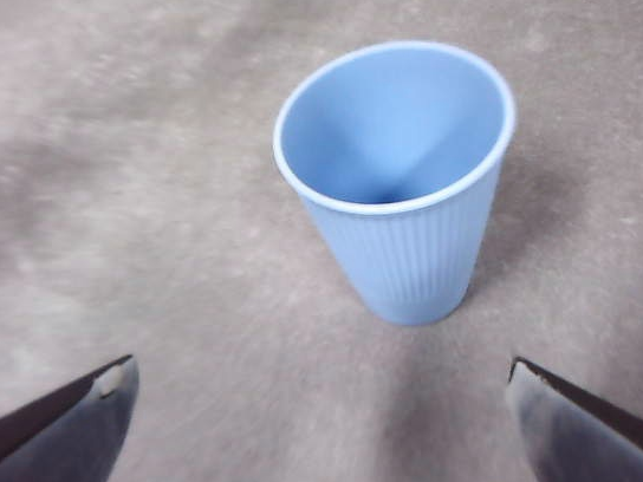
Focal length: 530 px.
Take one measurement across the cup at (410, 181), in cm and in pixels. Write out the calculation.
True span ≈ 7.8 cm
Edges: (273, 141), (489, 204)
Apparent span = √((489 - 273)² + (204 - 141)²) = 225 px
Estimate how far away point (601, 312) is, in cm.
24.0
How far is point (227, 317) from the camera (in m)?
0.282
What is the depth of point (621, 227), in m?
0.261
